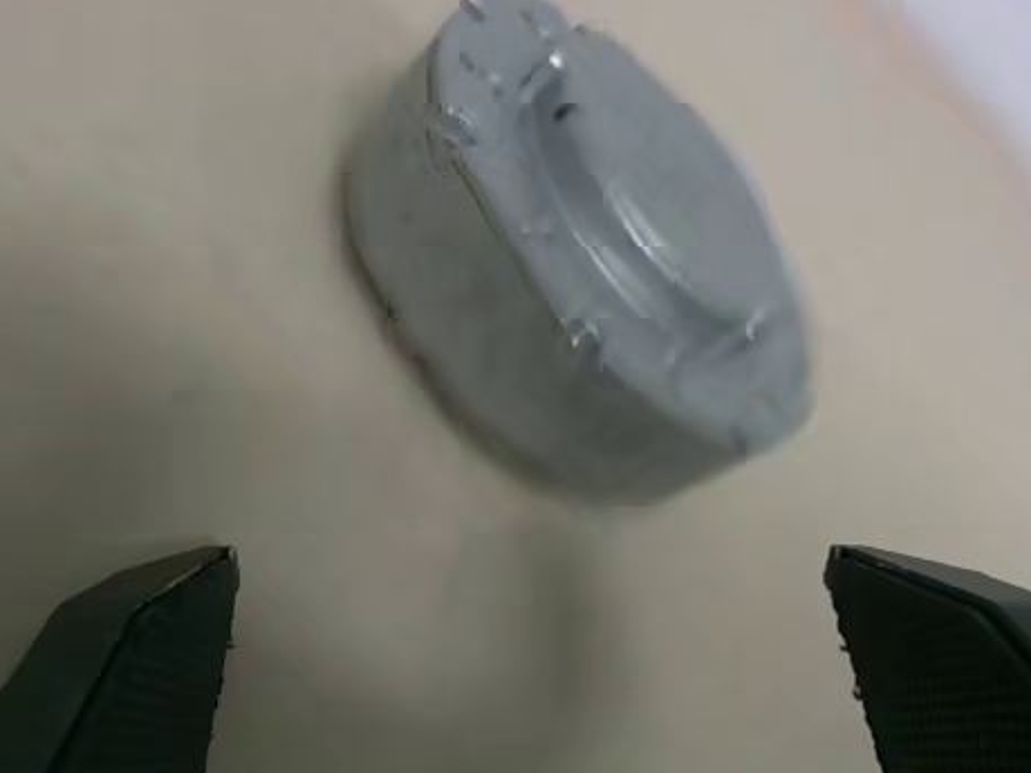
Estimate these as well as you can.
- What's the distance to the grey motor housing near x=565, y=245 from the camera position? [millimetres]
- Its depth is about 124 millimetres.
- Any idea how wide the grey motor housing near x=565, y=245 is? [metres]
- About 0.081 metres across.
